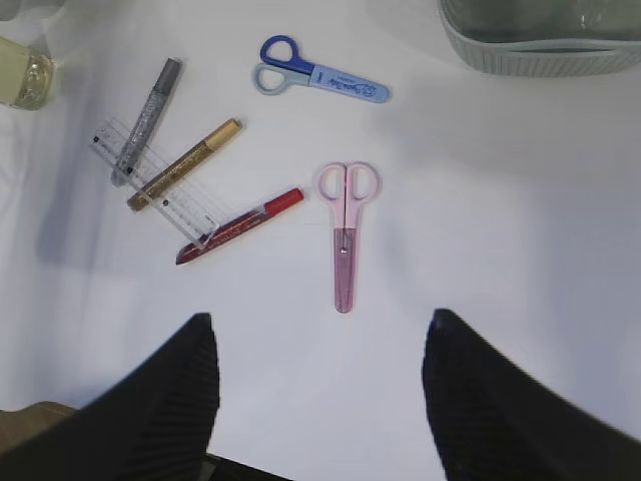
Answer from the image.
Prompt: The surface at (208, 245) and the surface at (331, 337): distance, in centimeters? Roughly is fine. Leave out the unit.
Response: 13

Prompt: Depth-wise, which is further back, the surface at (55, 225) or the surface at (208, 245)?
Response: surface at (55, 225)

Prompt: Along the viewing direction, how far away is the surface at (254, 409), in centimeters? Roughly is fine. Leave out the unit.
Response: 42

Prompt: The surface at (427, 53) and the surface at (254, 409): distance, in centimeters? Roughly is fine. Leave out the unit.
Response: 33

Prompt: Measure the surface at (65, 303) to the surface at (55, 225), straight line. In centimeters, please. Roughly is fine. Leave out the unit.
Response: 8

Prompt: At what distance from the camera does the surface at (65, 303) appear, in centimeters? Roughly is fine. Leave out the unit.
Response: 49

